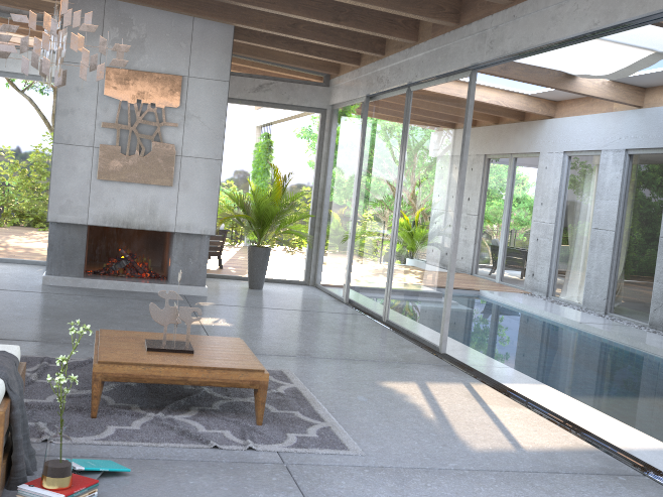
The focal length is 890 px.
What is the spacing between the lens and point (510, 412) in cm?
652

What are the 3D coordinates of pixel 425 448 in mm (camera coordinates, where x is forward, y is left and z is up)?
(5353, -560, -1190)

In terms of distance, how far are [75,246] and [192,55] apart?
2.74 m

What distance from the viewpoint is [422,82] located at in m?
9.77

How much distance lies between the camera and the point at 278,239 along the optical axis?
1224 cm

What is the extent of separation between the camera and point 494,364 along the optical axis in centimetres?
846

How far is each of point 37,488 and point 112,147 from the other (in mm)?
7386

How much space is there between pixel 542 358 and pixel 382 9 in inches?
155

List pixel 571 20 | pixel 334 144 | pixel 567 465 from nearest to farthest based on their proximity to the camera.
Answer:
pixel 567 465
pixel 571 20
pixel 334 144

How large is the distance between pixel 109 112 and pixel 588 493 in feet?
25.2

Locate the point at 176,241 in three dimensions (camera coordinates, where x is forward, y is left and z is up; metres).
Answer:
(11.12, 1.94, 0.09)

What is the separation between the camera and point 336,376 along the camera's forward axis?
713 centimetres

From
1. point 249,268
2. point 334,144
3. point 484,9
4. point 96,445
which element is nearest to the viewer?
point 96,445

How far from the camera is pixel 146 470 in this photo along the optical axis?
173 inches

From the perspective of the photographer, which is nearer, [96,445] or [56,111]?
[96,445]

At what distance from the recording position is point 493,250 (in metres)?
17.7

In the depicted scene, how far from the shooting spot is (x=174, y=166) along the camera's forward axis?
1091cm

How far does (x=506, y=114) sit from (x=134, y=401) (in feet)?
41.2

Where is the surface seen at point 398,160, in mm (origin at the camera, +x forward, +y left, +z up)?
(10484, -777, 1022)

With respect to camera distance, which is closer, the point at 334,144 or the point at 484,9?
the point at 484,9

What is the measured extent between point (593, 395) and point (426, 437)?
9.02 ft

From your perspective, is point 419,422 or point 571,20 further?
point 571,20

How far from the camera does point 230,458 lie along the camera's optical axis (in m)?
4.73
